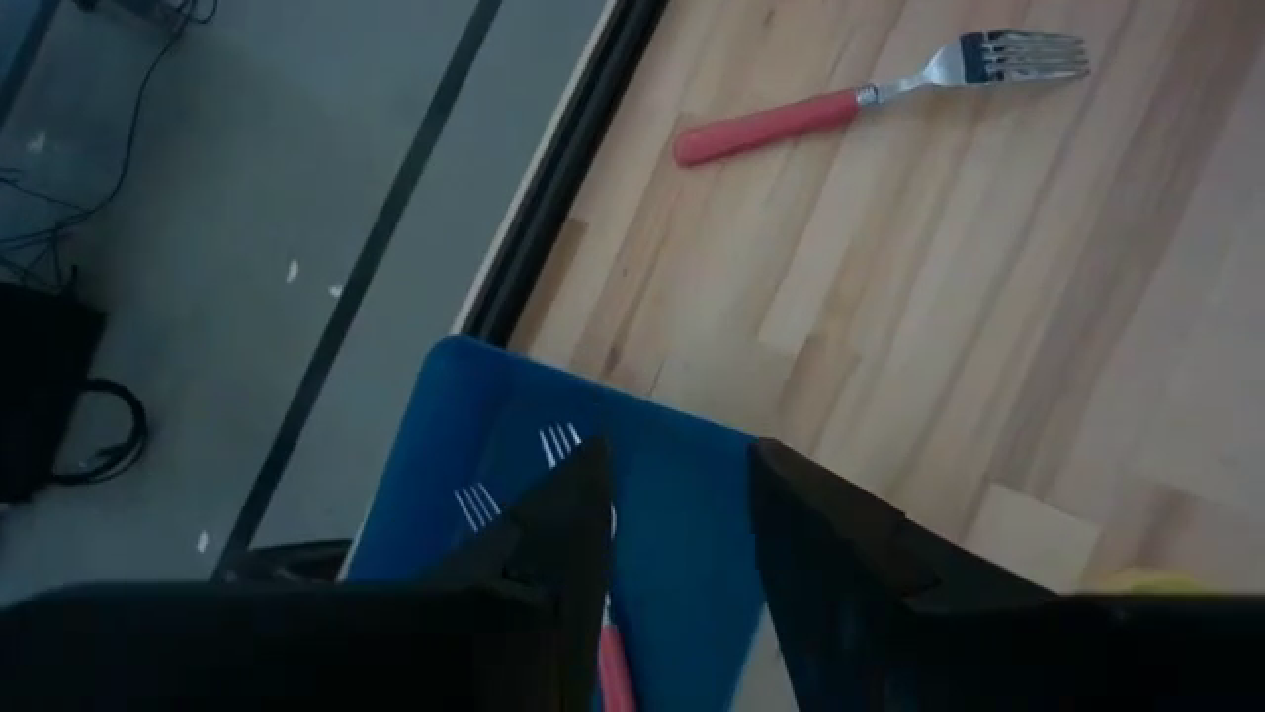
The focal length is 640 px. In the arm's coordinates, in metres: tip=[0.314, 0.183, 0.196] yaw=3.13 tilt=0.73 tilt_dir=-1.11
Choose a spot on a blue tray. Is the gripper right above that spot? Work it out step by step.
Blue tray: at (690, 475)
Going straight down, the gripper lands at: (832, 522)
Offset right in the picture ≈ -0.064 m
Offset up in the picture ≈ 0.024 m
Picture right, in the arm's axes = (cos(yaw), sin(yaw)) = (cos(3.13), sin(3.13)) = (-1.000, 0.012)
Picture up, in the arm's axes = (-sin(yaw), cos(yaw)) = (-0.012, -1.000)
Move = offset right × picture right + offset up × picture up = -0.064 × (-1.000, 0.012) + 0.024 × (-0.012, -1.000) = (0.064, -0.025) m
New position = tip + move = (0.314, 0.183) + (0.064, -0.025) = (0.378, 0.158) m
Length of the move = √(0.064² + (-0.025)²) = 0.069 m
Lined up (within 0.02 m)? 0.069 ≥ 0.02, so no
